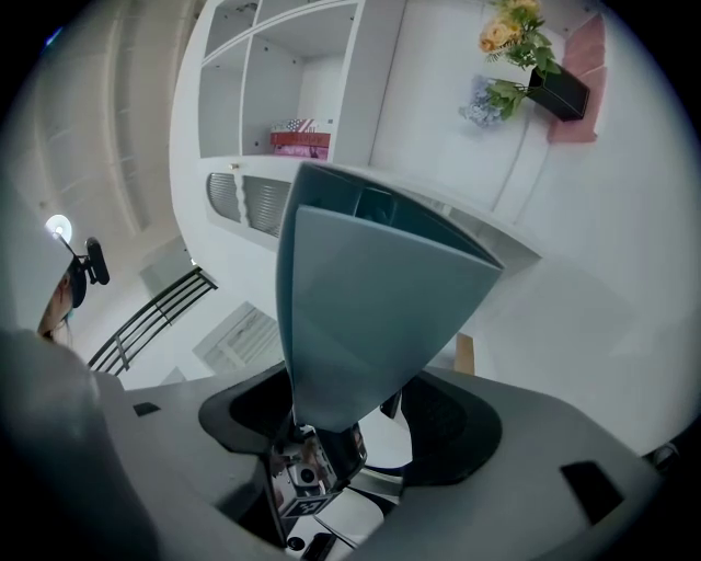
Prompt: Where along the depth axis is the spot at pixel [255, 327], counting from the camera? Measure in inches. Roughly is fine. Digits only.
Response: 89

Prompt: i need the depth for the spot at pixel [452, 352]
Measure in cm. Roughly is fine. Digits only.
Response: 78

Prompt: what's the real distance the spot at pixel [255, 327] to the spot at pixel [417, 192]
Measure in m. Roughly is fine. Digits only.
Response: 2.64

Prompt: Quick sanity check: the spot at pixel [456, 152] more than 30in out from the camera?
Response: no

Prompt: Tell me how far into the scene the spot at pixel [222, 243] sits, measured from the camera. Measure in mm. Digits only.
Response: 1258

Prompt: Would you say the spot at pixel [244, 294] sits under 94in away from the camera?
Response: yes

